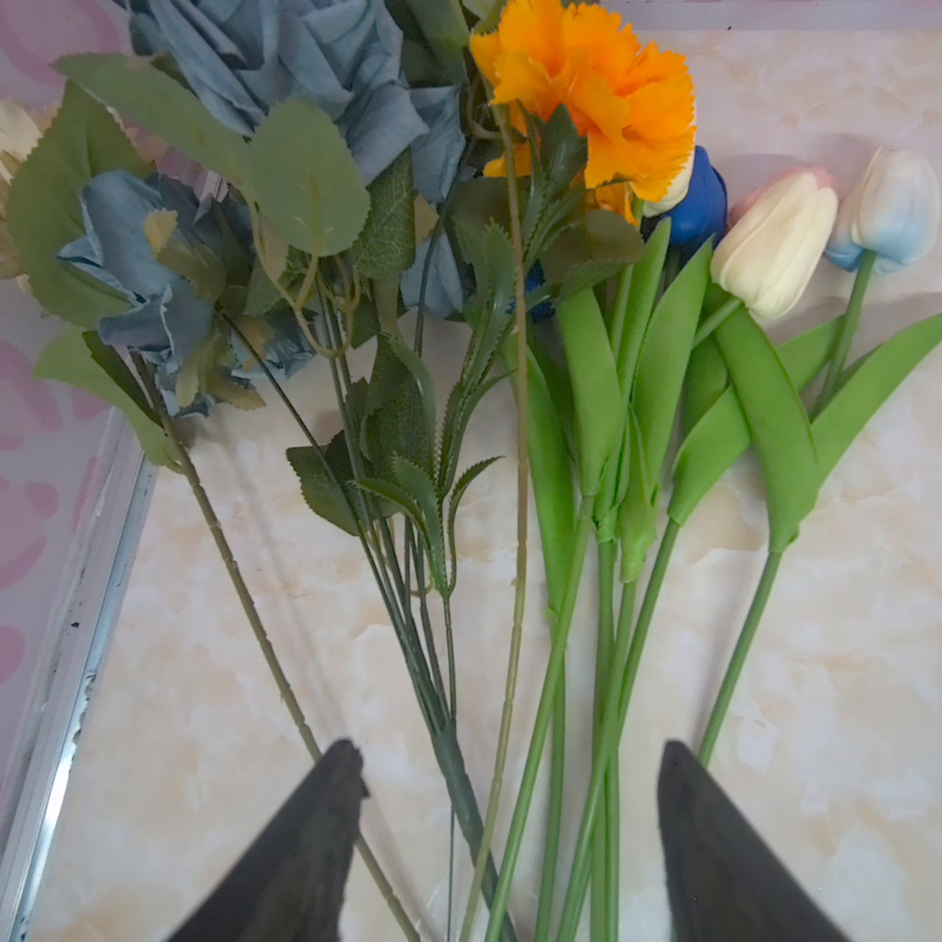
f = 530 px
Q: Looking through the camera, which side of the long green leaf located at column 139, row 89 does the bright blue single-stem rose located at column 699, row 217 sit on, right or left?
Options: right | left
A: right
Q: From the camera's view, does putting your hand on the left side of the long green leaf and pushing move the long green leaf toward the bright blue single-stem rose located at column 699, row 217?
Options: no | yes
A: yes
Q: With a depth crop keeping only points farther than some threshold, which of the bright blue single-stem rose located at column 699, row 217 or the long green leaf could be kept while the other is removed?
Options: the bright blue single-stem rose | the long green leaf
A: the bright blue single-stem rose
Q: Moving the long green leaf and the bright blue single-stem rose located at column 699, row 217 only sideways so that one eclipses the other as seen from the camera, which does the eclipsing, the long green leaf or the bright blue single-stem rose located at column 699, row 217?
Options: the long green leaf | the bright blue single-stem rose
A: the long green leaf
